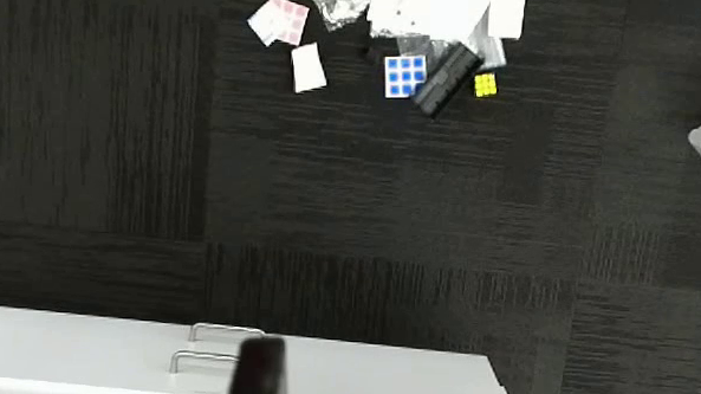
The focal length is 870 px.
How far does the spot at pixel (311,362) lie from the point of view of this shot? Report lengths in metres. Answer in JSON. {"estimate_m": 1.24}
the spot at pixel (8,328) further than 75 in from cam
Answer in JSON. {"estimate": false}
